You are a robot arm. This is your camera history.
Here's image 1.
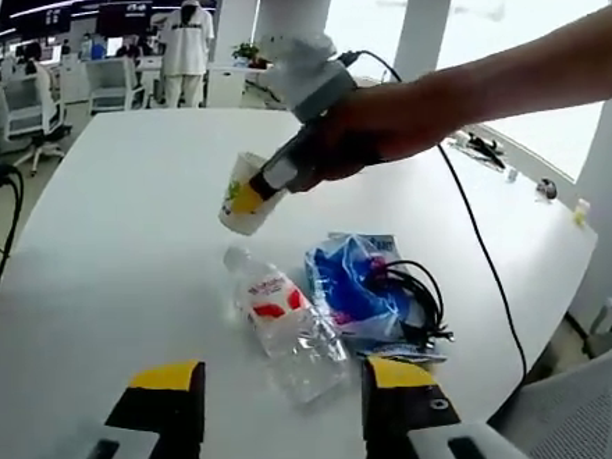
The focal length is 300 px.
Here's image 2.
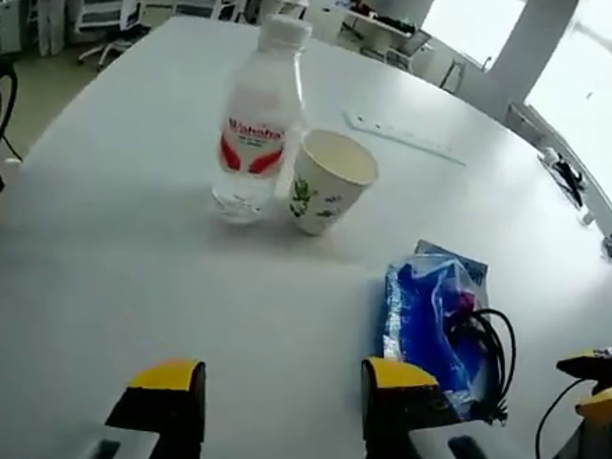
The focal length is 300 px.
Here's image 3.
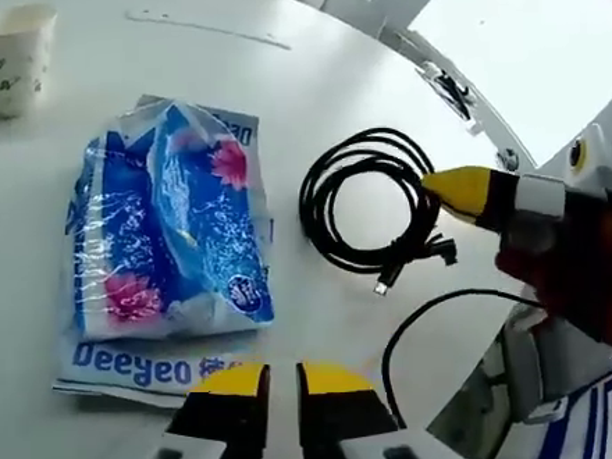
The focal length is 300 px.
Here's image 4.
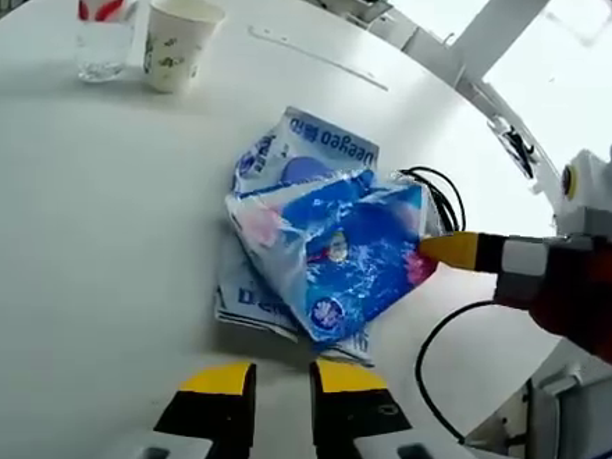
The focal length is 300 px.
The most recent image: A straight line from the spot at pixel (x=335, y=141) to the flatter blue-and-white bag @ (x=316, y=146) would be 20 mm long.
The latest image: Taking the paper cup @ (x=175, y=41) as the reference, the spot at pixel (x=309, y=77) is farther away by 200 mm.
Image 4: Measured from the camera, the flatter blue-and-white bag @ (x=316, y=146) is 265 mm away.
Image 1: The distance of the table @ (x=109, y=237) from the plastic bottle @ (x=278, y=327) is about 274 mm.
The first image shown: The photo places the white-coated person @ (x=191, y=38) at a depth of 2095 mm.
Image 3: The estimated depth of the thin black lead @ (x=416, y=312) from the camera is 250 mm.
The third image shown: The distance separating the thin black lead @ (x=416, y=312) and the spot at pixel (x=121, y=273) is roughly 238 mm.
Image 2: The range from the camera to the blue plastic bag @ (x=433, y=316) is 224 mm.
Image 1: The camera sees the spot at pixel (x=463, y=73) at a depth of 181 mm.
